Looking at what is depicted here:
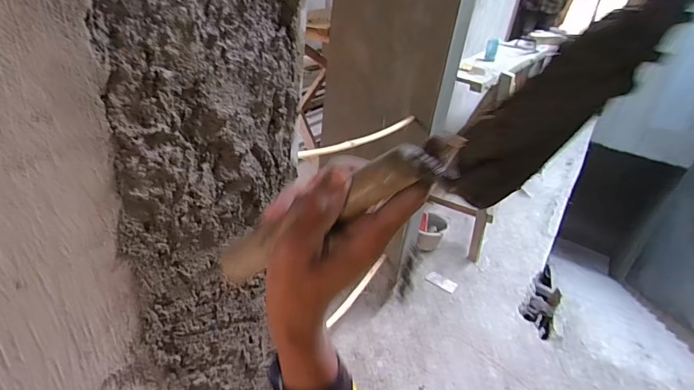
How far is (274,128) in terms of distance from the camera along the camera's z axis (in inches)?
28.34

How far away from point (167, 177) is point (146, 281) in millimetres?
178

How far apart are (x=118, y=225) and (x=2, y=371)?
0.716 ft

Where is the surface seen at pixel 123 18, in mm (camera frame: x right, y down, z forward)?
(-261, -206, 433)

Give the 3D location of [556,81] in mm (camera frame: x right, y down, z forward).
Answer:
(110, -60, 214)

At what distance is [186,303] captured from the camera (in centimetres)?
70.2

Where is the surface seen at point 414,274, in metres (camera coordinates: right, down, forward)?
(0.354, 0.420, 2.133)

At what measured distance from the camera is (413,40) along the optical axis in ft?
4.442

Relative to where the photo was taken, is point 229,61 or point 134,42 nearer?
point 134,42

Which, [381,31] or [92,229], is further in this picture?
[381,31]

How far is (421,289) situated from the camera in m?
2.131

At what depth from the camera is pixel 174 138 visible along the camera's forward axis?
1.781 feet

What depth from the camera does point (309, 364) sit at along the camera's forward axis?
28.3 cm

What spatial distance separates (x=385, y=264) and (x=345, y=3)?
112.9 centimetres

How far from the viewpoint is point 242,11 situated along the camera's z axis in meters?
0.565

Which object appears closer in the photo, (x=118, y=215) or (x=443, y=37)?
(x=118, y=215)

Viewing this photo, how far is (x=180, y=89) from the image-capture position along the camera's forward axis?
0.522 metres

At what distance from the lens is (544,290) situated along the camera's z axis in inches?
99.39

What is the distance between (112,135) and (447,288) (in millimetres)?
2021

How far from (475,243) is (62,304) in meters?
2.134

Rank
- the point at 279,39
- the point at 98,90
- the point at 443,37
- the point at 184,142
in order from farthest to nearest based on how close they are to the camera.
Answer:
the point at 443,37 → the point at 279,39 → the point at 184,142 → the point at 98,90

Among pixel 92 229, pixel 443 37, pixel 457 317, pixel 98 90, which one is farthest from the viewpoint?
pixel 457 317

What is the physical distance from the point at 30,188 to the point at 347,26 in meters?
1.293
